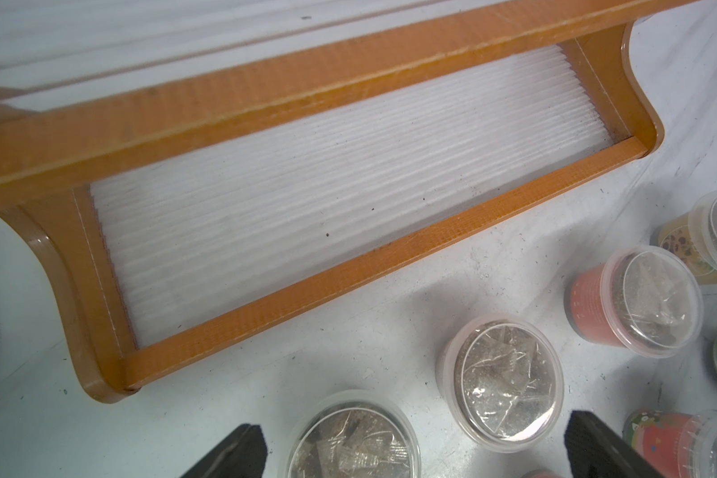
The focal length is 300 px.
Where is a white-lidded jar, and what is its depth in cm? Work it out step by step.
Position in the image: (500, 383)
Edge pixels: (452, 414), (553, 349)
Size in pixels = sqrt((553 - 452)^2 + (414 - 349)^2) = 120 px
True size ≈ 7.8 cm
Depth = focal length * true size / size in pixels = 300 * 7.8 / 120 = 19.5 cm
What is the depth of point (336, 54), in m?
0.11
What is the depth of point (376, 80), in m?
0.11
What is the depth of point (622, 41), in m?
0.29
